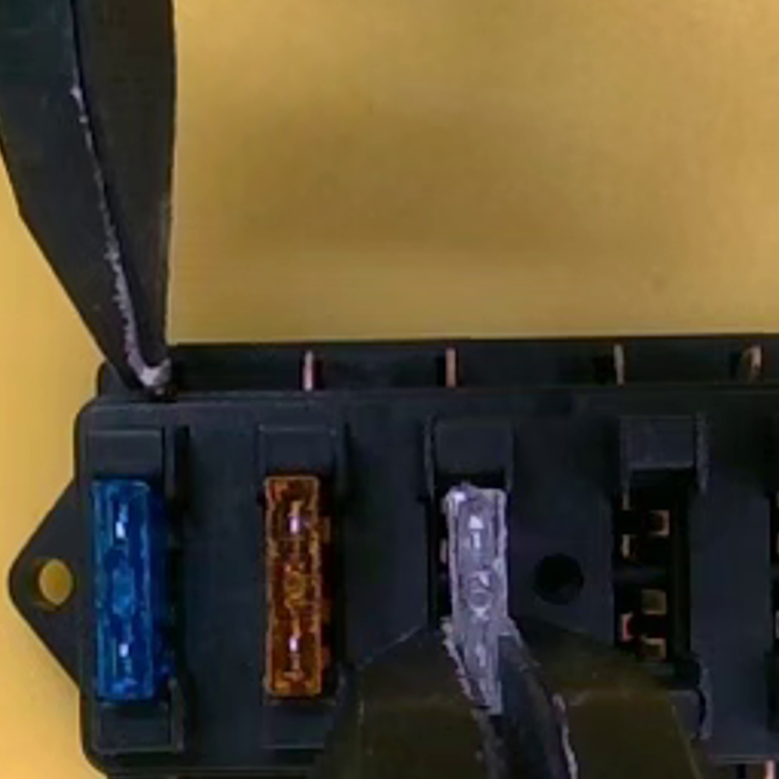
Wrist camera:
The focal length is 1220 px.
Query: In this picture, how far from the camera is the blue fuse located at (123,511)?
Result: The depth is 11.2cm.
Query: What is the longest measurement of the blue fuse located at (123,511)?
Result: I'd put the blue fuse located at (123,511) at 2.0cm.
